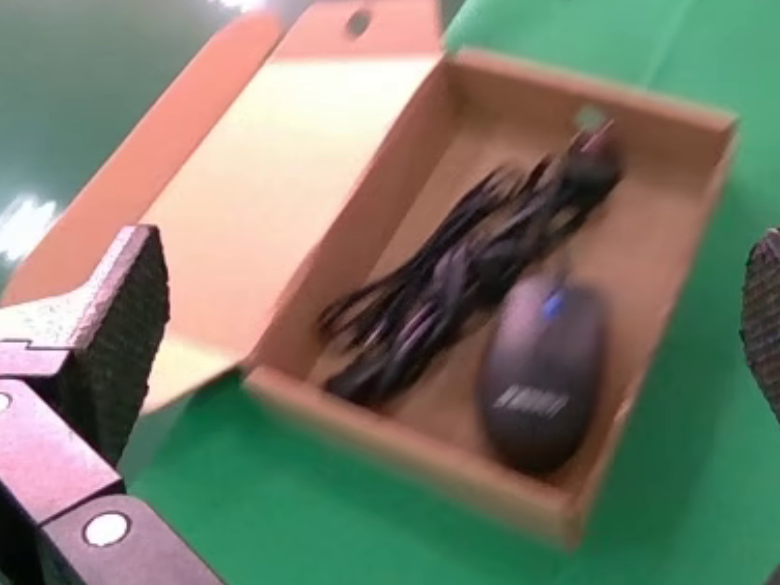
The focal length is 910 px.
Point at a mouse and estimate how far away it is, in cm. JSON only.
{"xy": [542, 370], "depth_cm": 42.0}
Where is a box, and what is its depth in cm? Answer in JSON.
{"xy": [297, 162], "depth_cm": 56.0}
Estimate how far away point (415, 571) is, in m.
0.437
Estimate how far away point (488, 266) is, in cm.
50.2
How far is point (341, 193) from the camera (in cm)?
52.8
